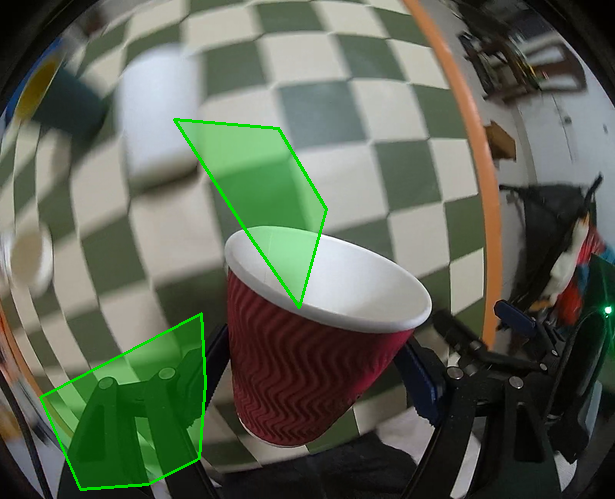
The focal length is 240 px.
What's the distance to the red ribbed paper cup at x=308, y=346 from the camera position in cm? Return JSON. {"estimate_cm": 6.4}
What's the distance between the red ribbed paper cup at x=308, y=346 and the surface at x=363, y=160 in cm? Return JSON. {"estimate_cm": 16.9}
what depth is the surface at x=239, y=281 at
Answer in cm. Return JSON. {"estimate_cm": 7.1}
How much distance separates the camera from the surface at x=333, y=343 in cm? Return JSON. {"estimate_cm": 6.3}
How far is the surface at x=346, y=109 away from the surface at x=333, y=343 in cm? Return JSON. {"estimate_cm": 19.2}
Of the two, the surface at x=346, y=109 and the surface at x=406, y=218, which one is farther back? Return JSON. {"estimate": "surface at x=406, y=218"}
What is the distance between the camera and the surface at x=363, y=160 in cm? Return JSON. {"estimate_cm": 18.5}
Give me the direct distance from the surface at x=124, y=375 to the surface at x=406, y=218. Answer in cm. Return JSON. {"estimate_cm": 32.4}
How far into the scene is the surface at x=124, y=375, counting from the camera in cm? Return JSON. {"estimate_cm": 16.7}
